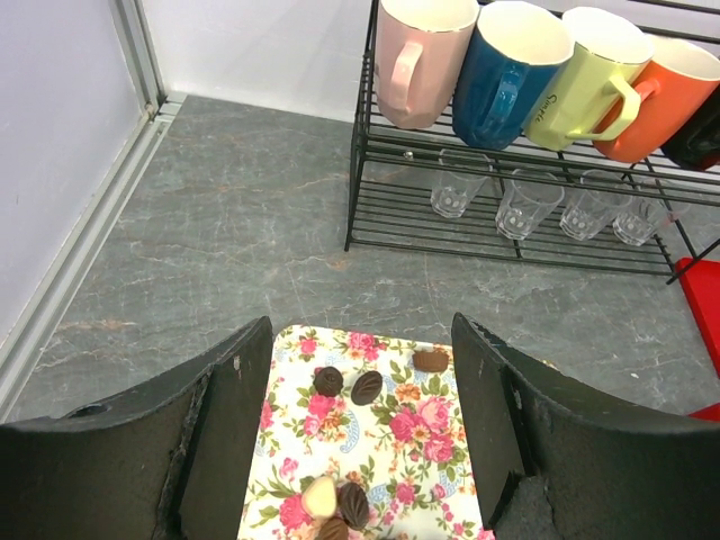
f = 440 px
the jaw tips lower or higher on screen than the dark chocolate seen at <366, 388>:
Higher.
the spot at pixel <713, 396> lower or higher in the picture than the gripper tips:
Lower.
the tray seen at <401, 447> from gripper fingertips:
28.9 centimetres.
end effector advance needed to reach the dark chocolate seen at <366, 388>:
10.0 centimetres.
